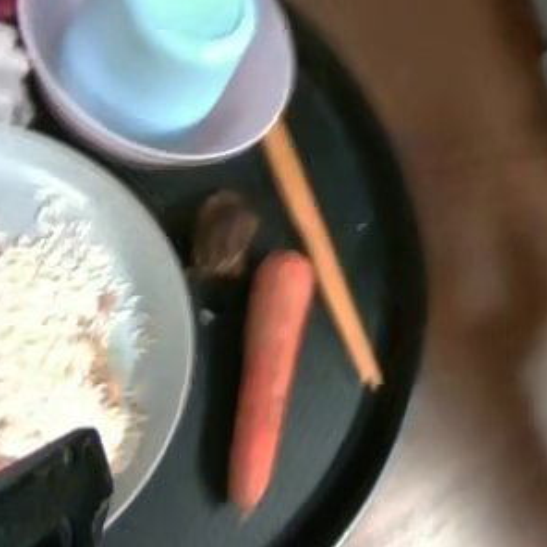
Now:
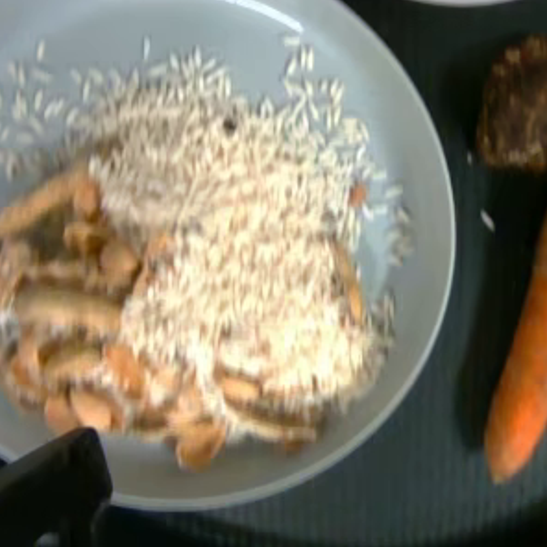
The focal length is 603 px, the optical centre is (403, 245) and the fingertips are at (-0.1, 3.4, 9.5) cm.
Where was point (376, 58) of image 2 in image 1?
[119, 200]
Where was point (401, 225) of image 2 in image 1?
[144, 323]
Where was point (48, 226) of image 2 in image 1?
out of view
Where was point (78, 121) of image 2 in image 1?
out of view
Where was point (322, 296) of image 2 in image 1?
[84, 384]
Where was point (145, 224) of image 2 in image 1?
out of view
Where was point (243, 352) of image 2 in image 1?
[18, 437]
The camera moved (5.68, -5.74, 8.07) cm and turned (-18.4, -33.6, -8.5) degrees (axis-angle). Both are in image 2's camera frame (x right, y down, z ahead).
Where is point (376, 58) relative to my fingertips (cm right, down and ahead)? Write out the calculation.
Match in image 1: (119, 200)
Lens distortion: small
Without the rotation = (119, 200) rotated by (18.4, 33.6, 8.5) degrees = (511, -14)
Parallax in x = 511 - 376 = 135 px
Pixels from centre = 511 - 403 = 108 px
Depth = (focal length · move right - pixels from centre · move ahead) / parallax = (603 · 5.68 - 108 · 8.07) / 135 = (3425.04 - 871.56) / 135 = 2553.48 / 135 = 18.9 cm
Right of the camera = (x - centre x) · depth / focal length = (376 - 403) · 18.9 / 603 = -0.8 cm
Down from the camera = (y - centre y) · depth / focal length = (58 - 245) · 18.9 / 603 = -5.9 cm
Offset = (right, down, depth) - fingertips = (-0.8, -5.9, 18.9) - (-0.1, 3.4, 9.5) = (-0.7, -9.3, 9.4) cm
If I closed now, would that point be between the fingertips? no
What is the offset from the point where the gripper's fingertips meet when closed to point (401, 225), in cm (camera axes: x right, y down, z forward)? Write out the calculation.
Match in image 1: (144, 323)
Lens distortion: small
Without the rotation = (144, 323) rotated by (18.4, 33.6, 8.5) degrees = (520, 113)
Parallax in x = 520 - 401 = 119 px
Pixels from centre = 520 - 403 = 117 px
Depth = (focal length · move right - pixels from centre · move ahead) / parallax = (603 · 5.68 - 117 · 8.07) / 119 = (3425.04 - 944.19) / 119 = 2480.85 / 119 = 20.8 cm
Right of the camera = (x - centre x) · depth / focal length = (401 - 403) · 20.8 / 603 = -0.1 cm
Down from the camera = (y - centre y) · depth / focal length = (225 - 245) · 20.8 / 603 = -0.7 cm
Offset = (right, down, depth) - fingertips = (-0.1, -0.7, 20.8) - (-0.1, 3.4, 9.5) = (0.0, -4.1, 11.3) cm
If I closed now, would that point be between the fingertips? no
